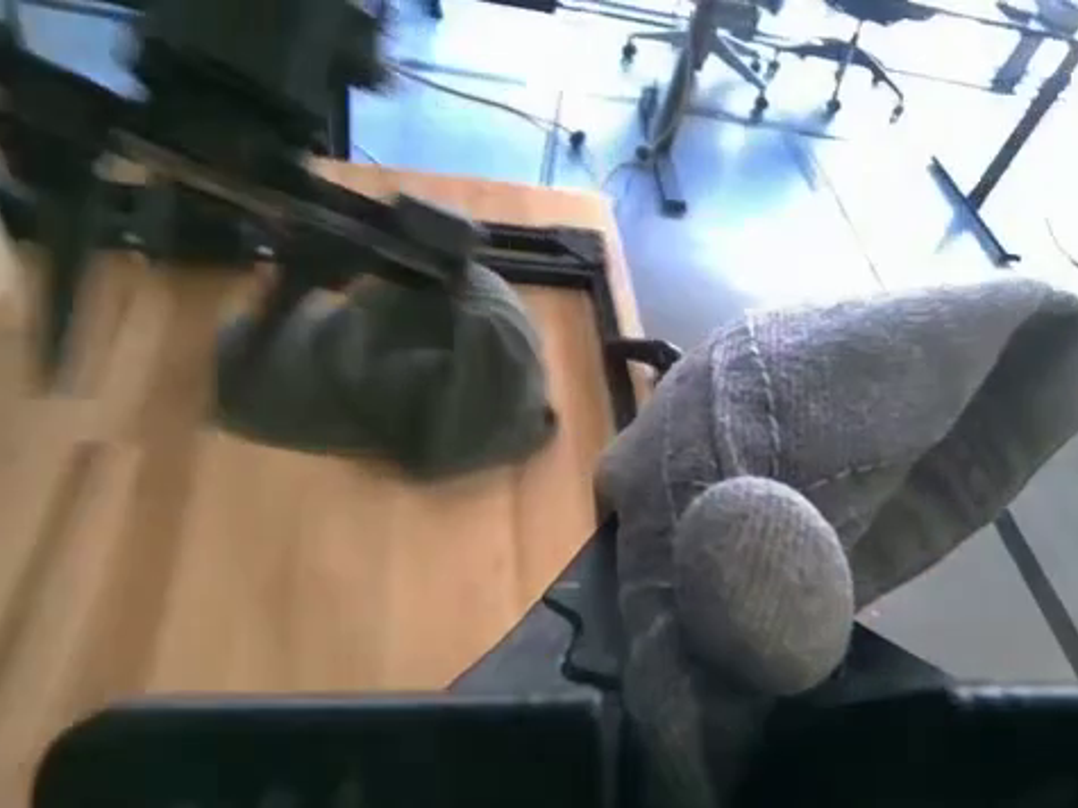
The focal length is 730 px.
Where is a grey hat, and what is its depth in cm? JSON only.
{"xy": [396, 375], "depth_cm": 54.2}
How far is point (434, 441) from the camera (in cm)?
54.5
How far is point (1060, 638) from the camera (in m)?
1.64
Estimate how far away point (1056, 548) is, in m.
1.80
